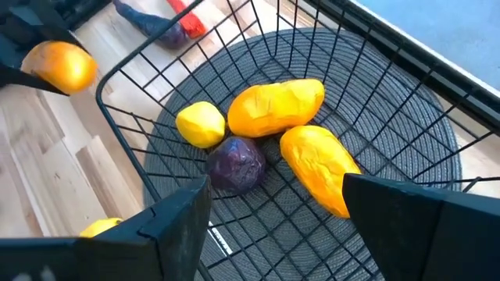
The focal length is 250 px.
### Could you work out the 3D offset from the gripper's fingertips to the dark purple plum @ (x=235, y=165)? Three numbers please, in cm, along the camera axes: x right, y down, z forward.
(-3.1, 0.6, 15.3)

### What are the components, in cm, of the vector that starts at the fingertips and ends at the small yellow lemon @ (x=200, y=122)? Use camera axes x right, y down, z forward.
(-7.5, -4.1, 18.8)

